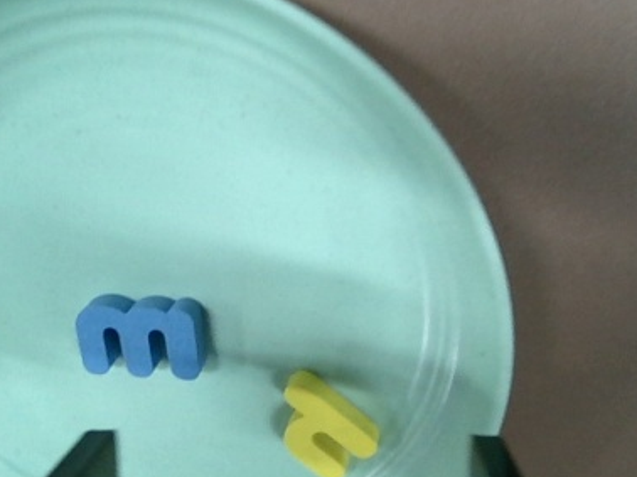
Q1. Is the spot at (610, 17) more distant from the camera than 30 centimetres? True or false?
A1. false

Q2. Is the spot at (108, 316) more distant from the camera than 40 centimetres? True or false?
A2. false

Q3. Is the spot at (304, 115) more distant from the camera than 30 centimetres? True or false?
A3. false

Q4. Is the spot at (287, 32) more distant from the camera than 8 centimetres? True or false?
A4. true

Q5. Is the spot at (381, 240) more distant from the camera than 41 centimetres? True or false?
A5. false

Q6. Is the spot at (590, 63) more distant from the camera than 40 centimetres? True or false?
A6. false

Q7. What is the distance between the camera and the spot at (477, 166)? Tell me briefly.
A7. Somewhere near 17.1 centimetres.

